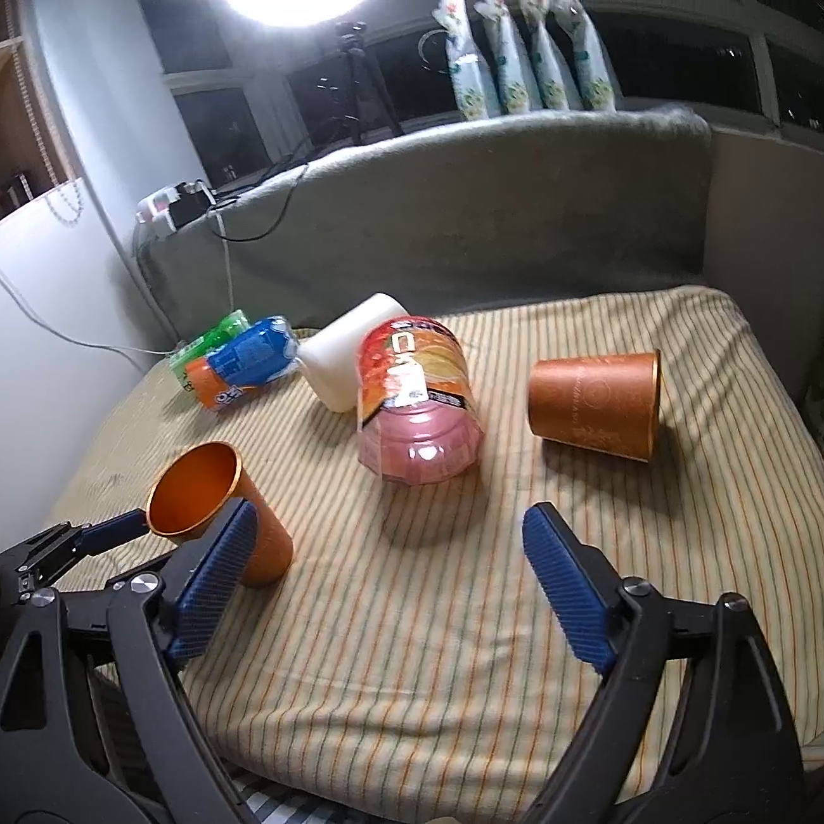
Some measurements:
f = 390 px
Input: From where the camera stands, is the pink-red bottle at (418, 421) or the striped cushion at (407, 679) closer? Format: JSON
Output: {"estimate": "striped cushion"}
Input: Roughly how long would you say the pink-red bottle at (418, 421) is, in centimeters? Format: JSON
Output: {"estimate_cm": 11.6}
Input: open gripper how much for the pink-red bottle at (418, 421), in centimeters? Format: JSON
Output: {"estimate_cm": 6.9}
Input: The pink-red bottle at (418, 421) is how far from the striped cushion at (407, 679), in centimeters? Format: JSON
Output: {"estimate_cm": 14.6}
